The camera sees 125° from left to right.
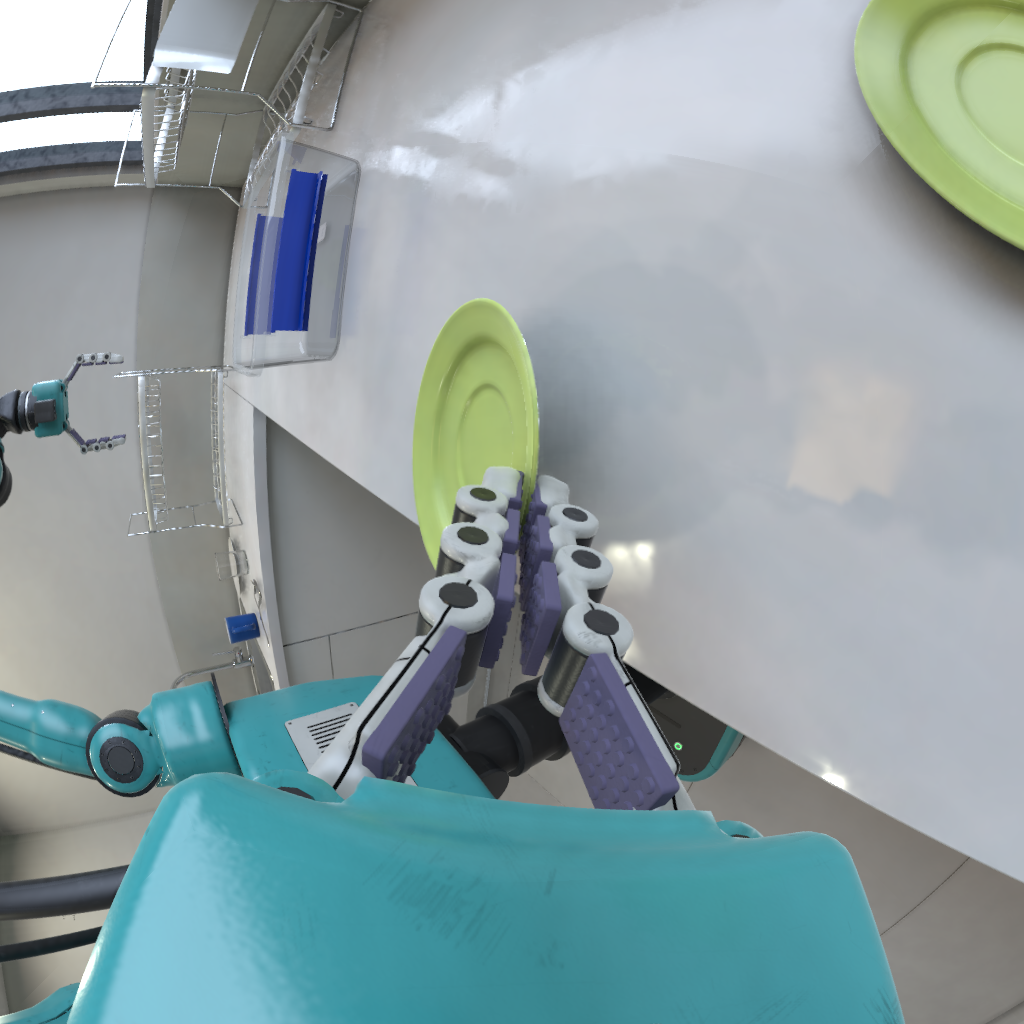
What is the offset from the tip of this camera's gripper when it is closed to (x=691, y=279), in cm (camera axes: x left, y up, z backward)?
(-6.9, 9.7, -1.4)

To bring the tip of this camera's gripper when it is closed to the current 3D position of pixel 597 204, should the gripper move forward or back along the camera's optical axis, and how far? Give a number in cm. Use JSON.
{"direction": "forward", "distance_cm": 4.0}

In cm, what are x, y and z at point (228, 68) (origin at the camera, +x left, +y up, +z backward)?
(35.6, 55.7, -32.3)

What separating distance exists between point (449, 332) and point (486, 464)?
6.8 cm

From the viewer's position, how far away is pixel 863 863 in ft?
2.34

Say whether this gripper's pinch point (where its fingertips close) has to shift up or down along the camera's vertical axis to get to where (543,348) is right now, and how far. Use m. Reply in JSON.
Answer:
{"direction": "up", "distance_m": 0.088}

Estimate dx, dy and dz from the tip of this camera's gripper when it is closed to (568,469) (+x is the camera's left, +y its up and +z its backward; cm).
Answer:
(-2.5, 2.5, -8.0)

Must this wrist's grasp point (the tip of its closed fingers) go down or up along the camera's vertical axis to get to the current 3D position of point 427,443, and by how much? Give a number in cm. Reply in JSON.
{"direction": "up", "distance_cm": 4.1}

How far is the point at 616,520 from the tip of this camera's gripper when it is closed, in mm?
76

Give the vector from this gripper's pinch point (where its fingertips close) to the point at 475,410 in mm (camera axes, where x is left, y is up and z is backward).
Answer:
(20, 51, -66)

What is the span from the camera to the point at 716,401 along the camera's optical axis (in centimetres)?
16.5

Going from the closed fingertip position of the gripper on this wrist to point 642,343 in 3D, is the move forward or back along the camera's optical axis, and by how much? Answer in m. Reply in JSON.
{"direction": "forward", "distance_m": 0.037}

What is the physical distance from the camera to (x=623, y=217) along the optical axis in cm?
18.1

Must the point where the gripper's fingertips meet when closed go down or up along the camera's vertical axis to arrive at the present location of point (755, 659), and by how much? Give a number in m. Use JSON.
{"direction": "down", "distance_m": 0.055}

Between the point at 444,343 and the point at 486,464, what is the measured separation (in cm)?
6.7

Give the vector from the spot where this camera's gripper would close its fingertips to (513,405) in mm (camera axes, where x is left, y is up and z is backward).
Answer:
(2, 45, -31)

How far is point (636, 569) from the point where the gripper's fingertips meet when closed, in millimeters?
80

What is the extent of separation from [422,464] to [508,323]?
111mm

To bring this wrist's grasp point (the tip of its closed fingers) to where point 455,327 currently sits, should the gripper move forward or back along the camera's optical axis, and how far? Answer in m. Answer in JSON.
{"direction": "forward", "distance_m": 0.057}

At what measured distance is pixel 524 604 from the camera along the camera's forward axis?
12.6cm
